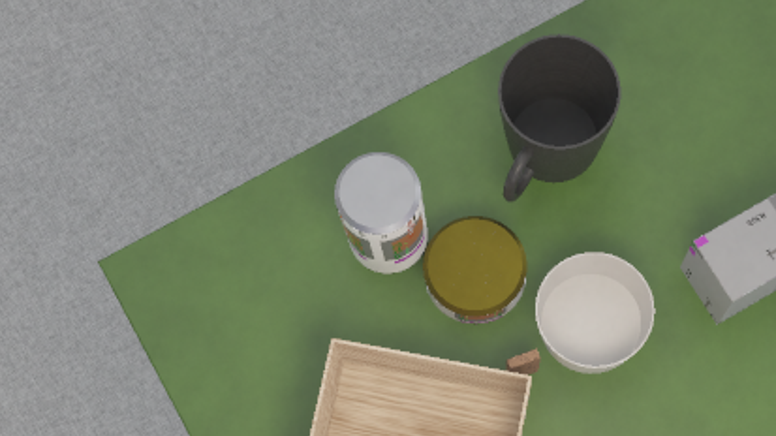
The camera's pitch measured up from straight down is 18°.
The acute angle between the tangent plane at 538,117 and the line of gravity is 90°.
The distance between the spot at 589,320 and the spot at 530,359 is 82mm.
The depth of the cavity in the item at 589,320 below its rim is 44mm.
